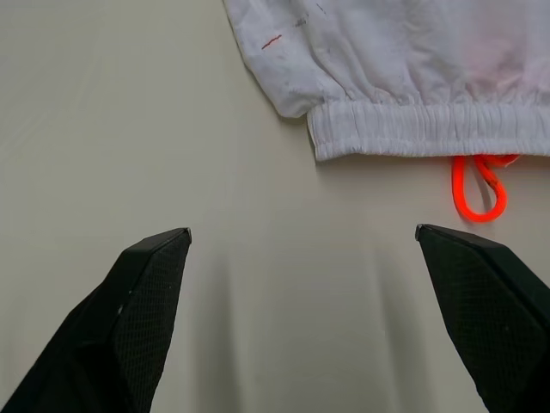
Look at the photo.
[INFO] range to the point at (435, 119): 14.9 cm
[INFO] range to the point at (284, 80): 15.4 cm
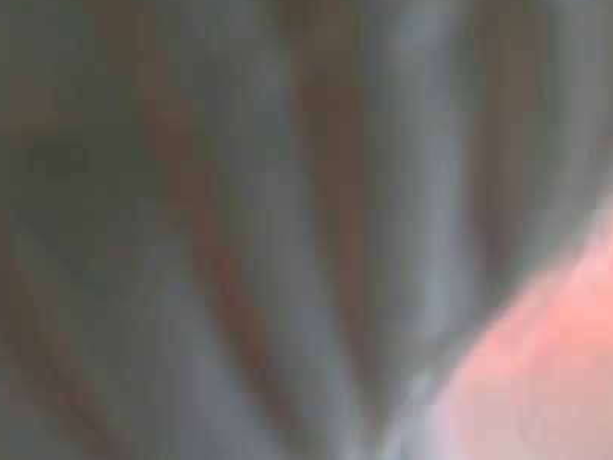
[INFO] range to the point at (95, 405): 7.3 cm
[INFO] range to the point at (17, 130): 7.4 cm
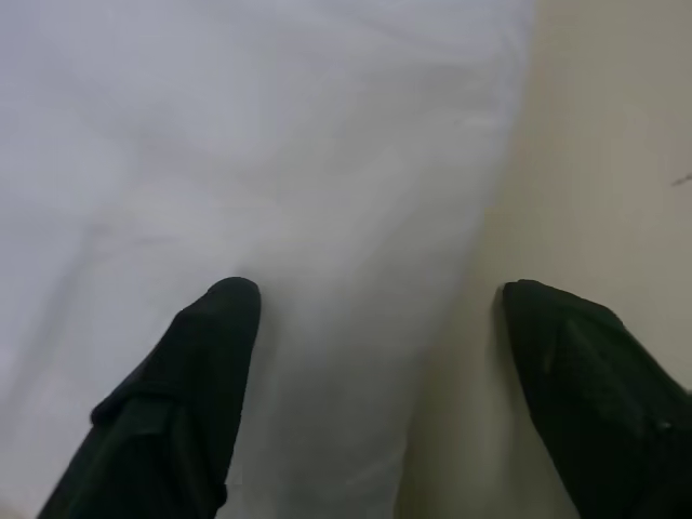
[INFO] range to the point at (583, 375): 6.7 cm
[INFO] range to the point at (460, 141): 9.7 cm
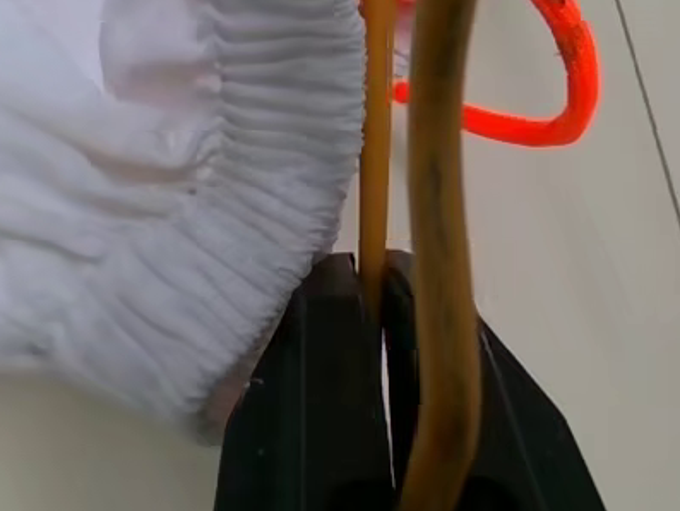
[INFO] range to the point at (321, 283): 7.3 cm
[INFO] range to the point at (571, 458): 6.5 cm
